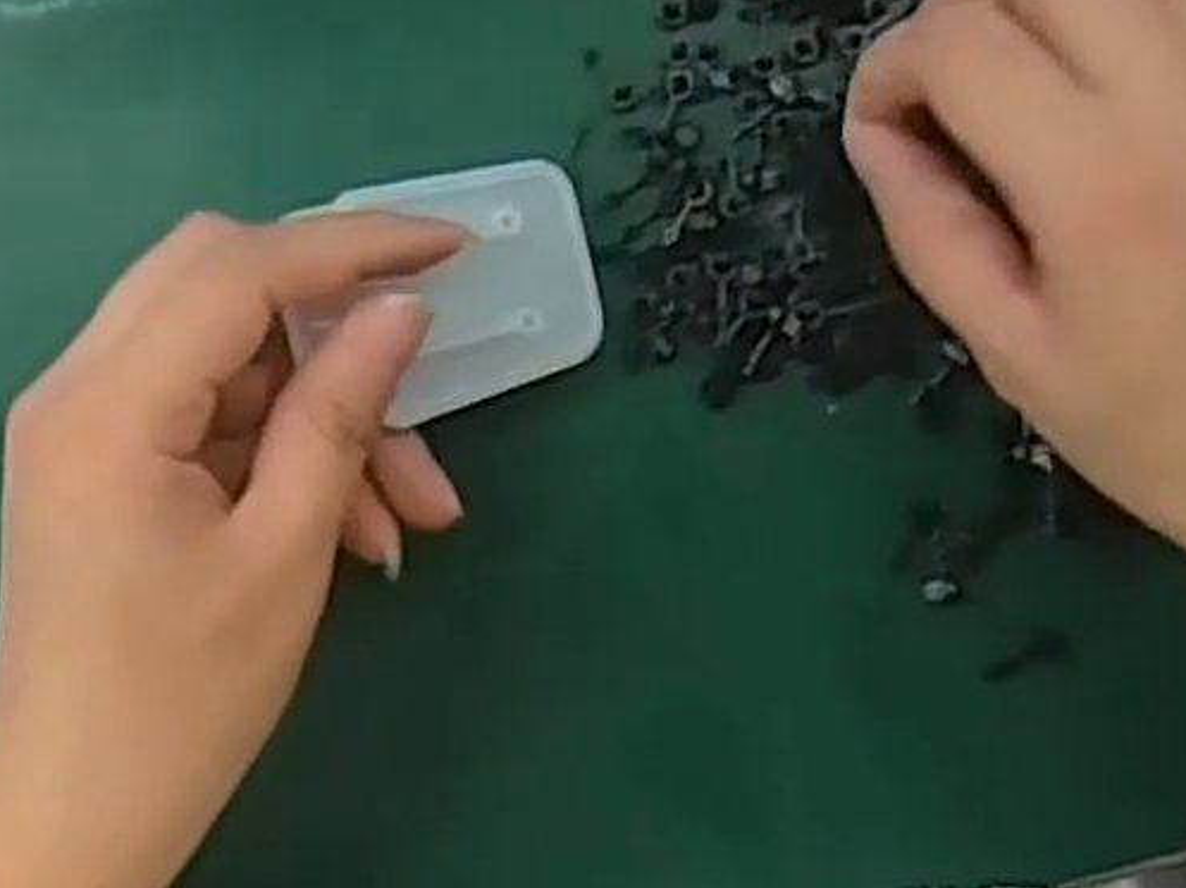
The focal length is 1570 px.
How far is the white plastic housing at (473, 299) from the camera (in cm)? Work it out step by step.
Opposite edges: (391, 401), (604, 335)
Physical size ≈ 4.5 cm
Size in pixels = √((604 - 391)² + (401 - 335)²) = 223 px
Distance from the camera = focal length × physical size / size in pixels = 1570 × 4.5 / 223 = 31.7 cm
